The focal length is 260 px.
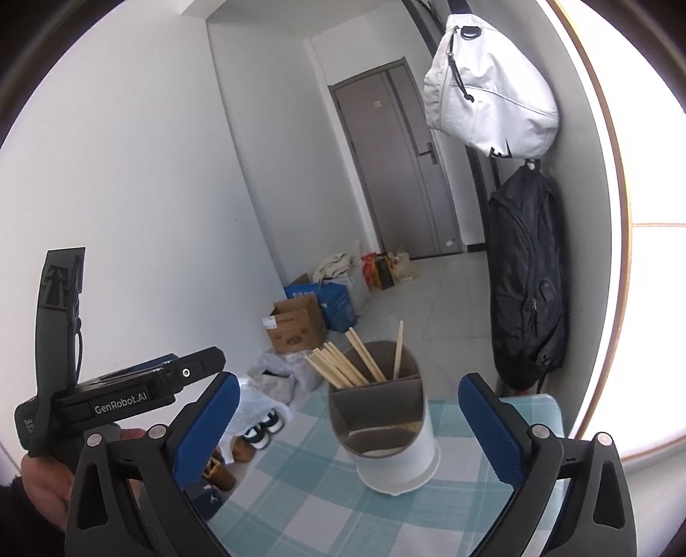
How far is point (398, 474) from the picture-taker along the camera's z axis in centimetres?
24.7

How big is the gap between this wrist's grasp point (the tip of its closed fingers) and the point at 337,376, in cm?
18.2

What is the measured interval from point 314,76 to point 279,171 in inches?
58.80

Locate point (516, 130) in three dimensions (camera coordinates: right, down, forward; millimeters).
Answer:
(254, -256, 285)

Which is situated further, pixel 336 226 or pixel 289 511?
pixel 336 226

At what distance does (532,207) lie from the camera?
360 millimetres

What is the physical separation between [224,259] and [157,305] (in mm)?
416

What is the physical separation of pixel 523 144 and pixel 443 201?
217.3 centimetres

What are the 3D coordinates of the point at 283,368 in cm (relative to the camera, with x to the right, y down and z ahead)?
(-33.5, 35.8, 125.2)

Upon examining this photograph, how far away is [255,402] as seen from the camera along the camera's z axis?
3.178ft

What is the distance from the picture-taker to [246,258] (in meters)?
1.299

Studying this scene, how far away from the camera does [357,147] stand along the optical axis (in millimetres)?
2360

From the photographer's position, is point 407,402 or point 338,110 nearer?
point 407,402

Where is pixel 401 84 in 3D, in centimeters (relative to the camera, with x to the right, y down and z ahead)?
(47.9, -199.4, 185.6)

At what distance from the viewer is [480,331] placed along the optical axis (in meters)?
1.208

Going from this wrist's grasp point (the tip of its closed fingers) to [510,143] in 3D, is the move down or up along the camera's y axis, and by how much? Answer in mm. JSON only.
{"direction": "up", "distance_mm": 282}

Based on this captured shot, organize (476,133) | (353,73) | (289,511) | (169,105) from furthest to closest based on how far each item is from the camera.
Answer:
(353,73)
(169,105)
(476,133)
(289,511)

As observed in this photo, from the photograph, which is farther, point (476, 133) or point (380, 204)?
point (380, 204)

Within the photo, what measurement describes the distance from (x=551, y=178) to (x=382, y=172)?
89.51 inches

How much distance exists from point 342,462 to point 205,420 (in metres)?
0.339

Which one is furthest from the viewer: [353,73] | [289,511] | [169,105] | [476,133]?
[353,73]

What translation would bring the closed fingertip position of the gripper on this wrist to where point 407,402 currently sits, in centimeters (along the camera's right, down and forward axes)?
(6.4, 8.4, 15.0)

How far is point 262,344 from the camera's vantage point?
52.85 inches

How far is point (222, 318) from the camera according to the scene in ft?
3.752

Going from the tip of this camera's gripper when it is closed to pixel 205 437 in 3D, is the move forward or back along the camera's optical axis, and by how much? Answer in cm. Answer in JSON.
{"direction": "back", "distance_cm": 5.7}

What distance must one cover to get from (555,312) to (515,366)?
0.498 ft

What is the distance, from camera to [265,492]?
303mm
